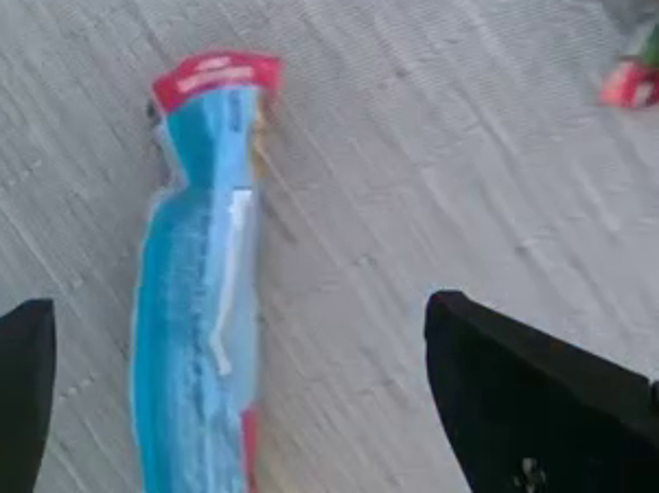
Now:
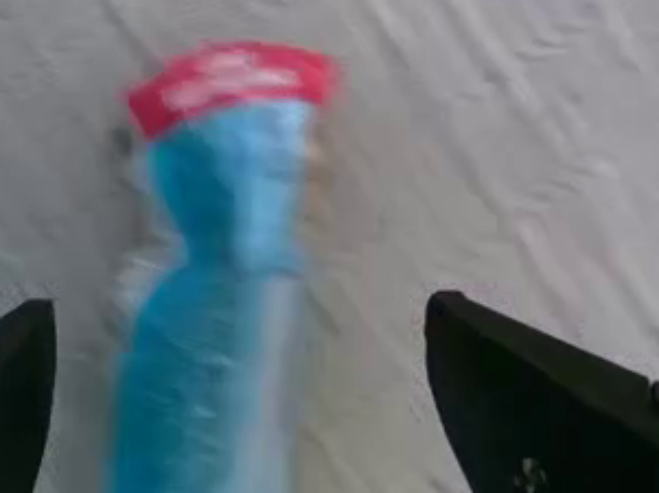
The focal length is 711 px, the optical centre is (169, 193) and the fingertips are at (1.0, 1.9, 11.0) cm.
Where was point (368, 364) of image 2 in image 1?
[315, 263]
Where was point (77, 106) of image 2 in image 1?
[125, 92]
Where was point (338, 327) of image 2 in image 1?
[293, 237]
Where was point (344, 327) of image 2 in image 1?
[298, 237]
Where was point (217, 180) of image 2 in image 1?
[204, 135]
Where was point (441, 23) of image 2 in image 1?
[363, 36]
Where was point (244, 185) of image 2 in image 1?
[219, 137]
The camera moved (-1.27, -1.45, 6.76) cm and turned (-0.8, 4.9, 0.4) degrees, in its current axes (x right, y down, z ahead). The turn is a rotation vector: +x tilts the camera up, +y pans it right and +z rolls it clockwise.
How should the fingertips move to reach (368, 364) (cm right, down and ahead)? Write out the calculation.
Same point in image 1: (315, 263)
Lens distortion: small
Corrected for the turn = (315, 263) rotated by (0.8, -4.9, -0.4) degrees = (253, 251)
Disparity in x = 253 - 368 = -115 px
Pixels from centre = 253 - 169 = 84 px
Depth = (focal length · move right - pixels from centre · move ahead) / disparity = (711 · (-1.27) - 84 · 6.76) / (-115) = (-902.97 - 567.84) / (-115) = -1470.81 / (-115) = 12.8 cm
Right of the camera = (x - centre x) · depth / focal length = (368 - 169) · 12.8 / 711 = 3.6 cm
Down from the camera = (y - centre y) · depth / focal length = (364 - 193) · 12.8 / 711 = 3.1 cm
From the fingertips = (right, down, depth) - fingertips = (3.6, 3.1, 12.8) - (1.0, 1.9, 11.0) = (2.6, 1.2, 1.8) cm
Would closing now pinch that exact spot? maybe
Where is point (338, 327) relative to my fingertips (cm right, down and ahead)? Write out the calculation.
Same point in image 1: (293, 237)
Lens distortion: small
Corrected for the turn = (293, 237) rotated by (0.8, -4.9, -0.4) degrees = (231, 226)
Disparity in x = 231 - 338 = -107 px
Pixels from centre = 231 - 169 = 62 px
Depth = (focal length · move right - pixels from centre · move ahead) / disparity = (711 · (-1.27) - 62 · 6.76) / (-107) = (-902.97 - 419.12) / (-107) = -1322.09 / (-107) = 12.4 cm
Right of the camera = (x - centre x) · depth / focal length = (338 - 169) · 12.4 / 711 = 2.9 cm
Down from the camera = (y - centre y) · depth / focal length = (327 - 193) · 12.4 / 711 = 2.3 cm
From the fingertips = (right, down, depth) - fingertips = (2.9, 2.3, 12.4) - (1.0, 1.9, 11.0) = (1.9, 0.4, 1.4) cm
Would closing now pinch that exact spot? maybe
